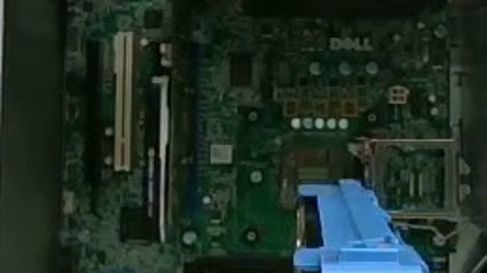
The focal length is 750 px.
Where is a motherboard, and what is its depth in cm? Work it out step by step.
Position in the image: (209, 102)
Opposite edges: (65, 160), (457, 173)
Size in the image = sqrt((457 - 65)**2 + (173 - 160)**2) = 392 px
True size ~ 24.4 cm
Distance from the camera = focal length * true size / size in the image = 750 * 24.4 / 392 = 46.7 cm
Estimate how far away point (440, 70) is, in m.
0.471
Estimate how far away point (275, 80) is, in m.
0.471
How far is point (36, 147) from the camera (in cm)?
40.3
